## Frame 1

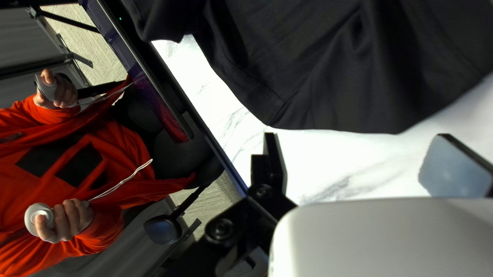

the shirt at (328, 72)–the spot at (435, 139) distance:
0.12 meters
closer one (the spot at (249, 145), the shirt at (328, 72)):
the shirt at (328, 72)
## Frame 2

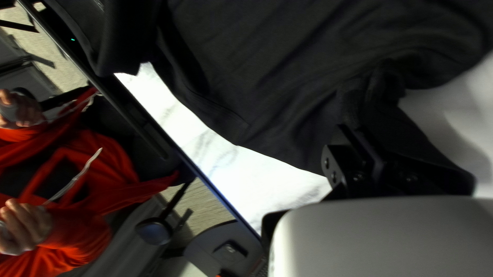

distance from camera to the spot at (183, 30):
0.26 meters
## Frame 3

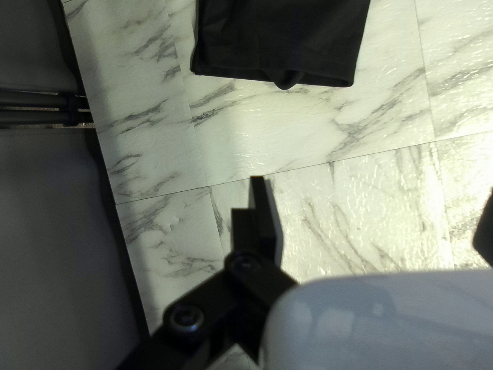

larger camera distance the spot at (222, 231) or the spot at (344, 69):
the spot at (222, 231)
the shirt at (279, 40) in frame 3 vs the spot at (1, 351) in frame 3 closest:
the spot at (1, 351) in frame 3
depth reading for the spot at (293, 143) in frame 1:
0.31 meters
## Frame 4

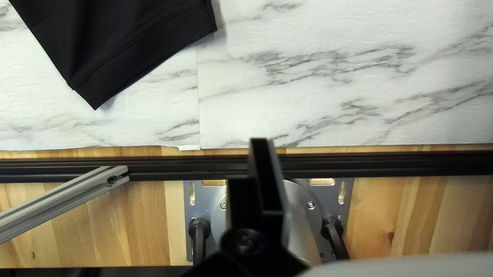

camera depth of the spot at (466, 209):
0.57 meters
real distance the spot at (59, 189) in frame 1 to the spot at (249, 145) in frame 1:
0.74 meters
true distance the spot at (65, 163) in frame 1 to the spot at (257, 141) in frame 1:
0.76 meters
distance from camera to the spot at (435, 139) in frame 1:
0.14 meters
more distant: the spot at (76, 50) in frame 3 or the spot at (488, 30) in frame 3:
the spot at (76, 50) in frame 3
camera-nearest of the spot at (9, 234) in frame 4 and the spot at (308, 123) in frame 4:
the spot at (9, 234) in frame 4
